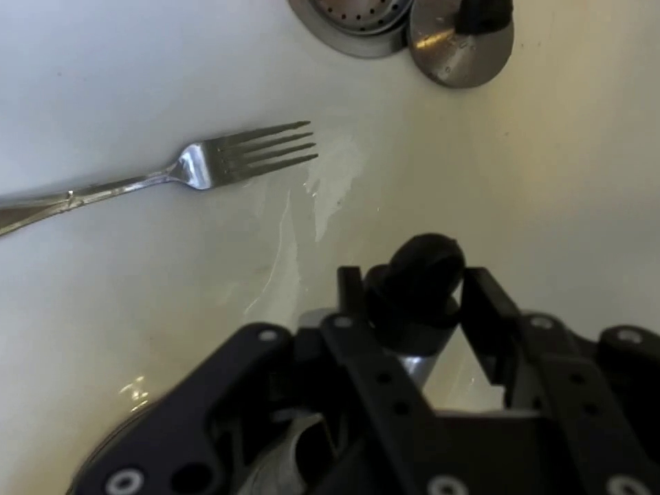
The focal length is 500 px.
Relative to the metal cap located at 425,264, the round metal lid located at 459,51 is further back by 0.165 meters.
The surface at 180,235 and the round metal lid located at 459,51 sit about 0.210 meters from each other.
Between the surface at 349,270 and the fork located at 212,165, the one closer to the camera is the surface at 349,270.
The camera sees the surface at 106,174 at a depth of 0.262 meters.
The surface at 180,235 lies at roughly 0.280 meters from the camera.
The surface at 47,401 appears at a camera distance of 0.263 meters.
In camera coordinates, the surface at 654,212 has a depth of 0.424 meters.
